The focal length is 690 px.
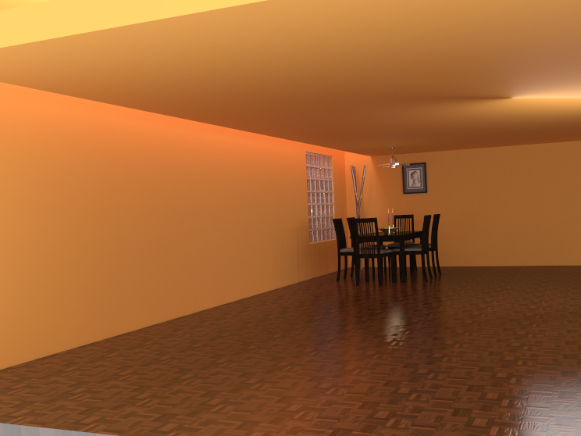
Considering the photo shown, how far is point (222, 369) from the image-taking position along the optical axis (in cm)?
408

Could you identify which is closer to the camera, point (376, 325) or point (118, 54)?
point (118, 54)

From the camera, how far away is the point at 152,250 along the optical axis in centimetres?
594

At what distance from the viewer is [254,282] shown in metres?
7.76

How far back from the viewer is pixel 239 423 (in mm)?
3031

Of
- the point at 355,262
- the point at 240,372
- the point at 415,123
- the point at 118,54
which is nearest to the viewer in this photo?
the point at 118,54

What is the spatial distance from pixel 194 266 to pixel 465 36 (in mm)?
3926

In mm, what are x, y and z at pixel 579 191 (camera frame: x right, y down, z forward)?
(3984, -372, 9581)

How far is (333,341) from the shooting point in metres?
4.84

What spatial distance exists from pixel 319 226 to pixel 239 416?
673 cm

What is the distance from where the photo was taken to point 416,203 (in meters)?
10.5

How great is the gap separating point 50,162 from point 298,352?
7.11 feet

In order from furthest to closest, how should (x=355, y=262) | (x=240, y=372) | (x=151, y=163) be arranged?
1. (x=355, y=262)
2. (x=151, y=163)
3. (x=240, y=372)

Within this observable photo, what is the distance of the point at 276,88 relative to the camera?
448cm

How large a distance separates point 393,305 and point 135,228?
249 centimetres

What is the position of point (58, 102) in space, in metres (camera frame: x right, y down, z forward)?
(-1.65, -0.82, 4.92)

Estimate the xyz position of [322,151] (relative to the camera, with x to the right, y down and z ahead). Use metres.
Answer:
(0.45, -0.95, 9.94)

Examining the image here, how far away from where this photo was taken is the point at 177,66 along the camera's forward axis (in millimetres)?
3675

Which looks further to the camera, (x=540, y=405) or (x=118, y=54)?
(x=118, y=54)

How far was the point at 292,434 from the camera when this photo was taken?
2844 mm

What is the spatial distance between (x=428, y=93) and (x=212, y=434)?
119 inches

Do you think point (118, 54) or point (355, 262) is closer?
point (118, 54)

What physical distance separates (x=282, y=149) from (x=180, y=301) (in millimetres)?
2950
